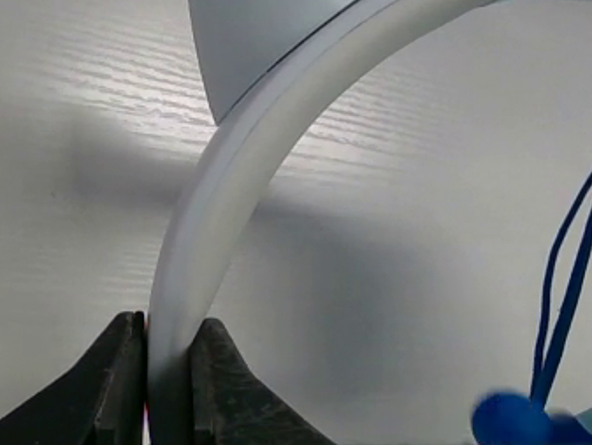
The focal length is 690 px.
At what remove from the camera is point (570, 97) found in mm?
314

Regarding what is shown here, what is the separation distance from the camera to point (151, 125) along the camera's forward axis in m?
0.24

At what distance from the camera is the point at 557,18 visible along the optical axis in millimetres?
314

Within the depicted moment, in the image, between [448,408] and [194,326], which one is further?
[448,408]

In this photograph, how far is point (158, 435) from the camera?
0.12 m

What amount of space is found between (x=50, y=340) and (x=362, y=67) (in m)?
0.15

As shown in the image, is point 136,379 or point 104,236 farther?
point 104,236

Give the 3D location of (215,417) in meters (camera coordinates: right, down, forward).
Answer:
(-0.011, 0.025, 0.088)

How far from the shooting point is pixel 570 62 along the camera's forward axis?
0.32 meters

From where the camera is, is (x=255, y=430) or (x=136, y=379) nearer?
(x=255, y=430)

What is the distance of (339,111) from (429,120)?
0.129ft

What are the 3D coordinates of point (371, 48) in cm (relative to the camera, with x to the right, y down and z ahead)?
(1.3, -3.0, 12.5)

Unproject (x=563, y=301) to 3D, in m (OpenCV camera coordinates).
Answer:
(0.111, 0.034, 0.306)

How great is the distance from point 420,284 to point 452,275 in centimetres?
1.5

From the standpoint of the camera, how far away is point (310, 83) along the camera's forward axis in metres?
0.12

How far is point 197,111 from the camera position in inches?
9.63

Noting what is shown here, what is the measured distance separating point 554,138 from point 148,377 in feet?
0.78

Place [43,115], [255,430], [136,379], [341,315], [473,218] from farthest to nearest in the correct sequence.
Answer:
[473,218] → [341,315] → [43,115] → [136,379] → [255,430]

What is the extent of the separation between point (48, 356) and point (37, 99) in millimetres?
86

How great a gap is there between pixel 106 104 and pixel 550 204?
19.0cm

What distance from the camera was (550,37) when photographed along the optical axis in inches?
12.26

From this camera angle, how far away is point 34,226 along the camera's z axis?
21.8 cm

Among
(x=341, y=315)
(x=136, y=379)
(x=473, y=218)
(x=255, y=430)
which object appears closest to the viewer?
(x=255, y=430)
